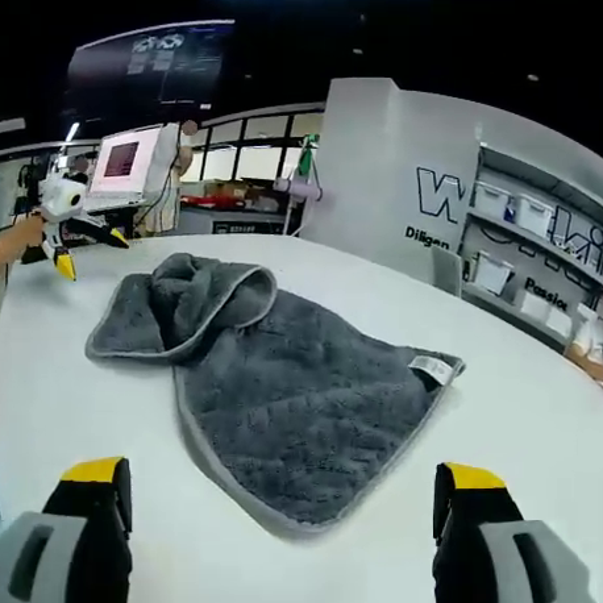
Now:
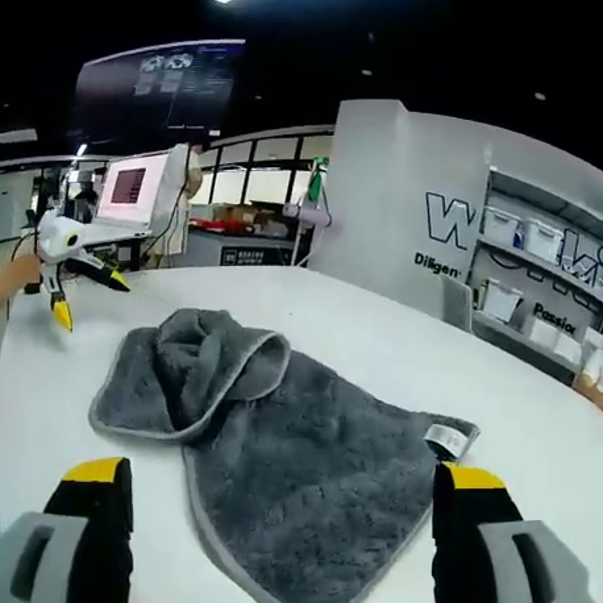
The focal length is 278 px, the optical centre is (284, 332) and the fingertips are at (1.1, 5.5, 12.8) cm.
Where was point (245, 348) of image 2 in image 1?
[234, 278]
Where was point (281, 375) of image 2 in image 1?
[268, 307]
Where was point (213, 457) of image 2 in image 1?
[203, 369]
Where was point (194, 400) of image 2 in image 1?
[185, 322]
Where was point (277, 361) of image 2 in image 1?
[264, 294]
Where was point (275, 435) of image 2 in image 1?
[263, 357]
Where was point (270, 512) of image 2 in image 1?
[255, 414]
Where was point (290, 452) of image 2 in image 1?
[277, 371]
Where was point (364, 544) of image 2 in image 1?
[352, 453]
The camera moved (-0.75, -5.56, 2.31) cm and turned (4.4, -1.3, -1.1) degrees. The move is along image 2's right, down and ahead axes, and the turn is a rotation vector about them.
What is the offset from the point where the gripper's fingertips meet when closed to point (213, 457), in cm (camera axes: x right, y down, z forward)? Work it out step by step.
Same point in image 1: (203, 369)
Lens distortion: too large to triangulate
Estimated depth ≈ 21.6 cm
Right of the camera ≈ -6.0 cm
Down from the camera ≈ 10.7 cm
From the fingertips = (right, down, depth) - fingertips = (-6.0, 10.7, 21.6) - (1.1, 5.5, 12.8) = (-7.1, 5.2, 8.8) cm
If I closed now, would that point be between the fingertips? no
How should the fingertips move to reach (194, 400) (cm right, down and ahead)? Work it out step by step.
Same point in image 1: (185, 322)
Lens distortion: too large to triangulate
Estimated depth ≈ 23.9 cm
Right of the camera ≈ -8.2 cm
Down from the camera ≈ 6.2 cm
From the fingertips = (right, down, depth) - fingertips = (-8.2, 6.2, 23.9) - (1.1, 5.5, 12.8) = (-9.3, 0.7, 11.1) cm
If I closed now, would that point be between the fingertips? no
